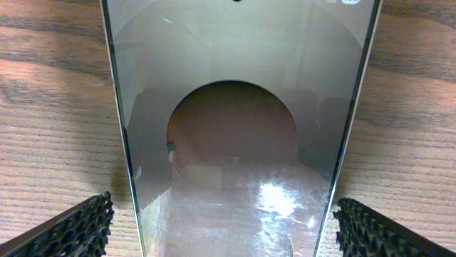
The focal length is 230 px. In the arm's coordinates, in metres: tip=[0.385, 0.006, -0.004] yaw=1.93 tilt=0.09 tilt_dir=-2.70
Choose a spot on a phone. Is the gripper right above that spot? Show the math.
Phone: at (235, 135)
Where the gripper would land: (227, 207)
Error right in the image ≈ 0.003 m
Error up in the image ≈ 0.033 m
Image right, in the arm's axes = (cos(yaw), sin(yaw)) = (cos(1.93), sin(1.93)) = (-0.352, 0.936)
Image up, in the arm's axes = (-sin(yaw), cos(yaw)) = (-0.936, -0.352)
Move = error right * image right + error up * image up = 0.003 * (-0.352, 0.936) + 0.033 * (-0.936, -0.352) = (-0.032, -0.009) m
New position = tip + move = (0.385, 0.006) + (-0.032, -0.009) = (0.353, -0.003) m
Distance to move = sqrt((-0.032)^2 + (-0.009)^2) = 0.033 m
Lined up (within 0.02 m)? 0.033 >= 0.02, so no
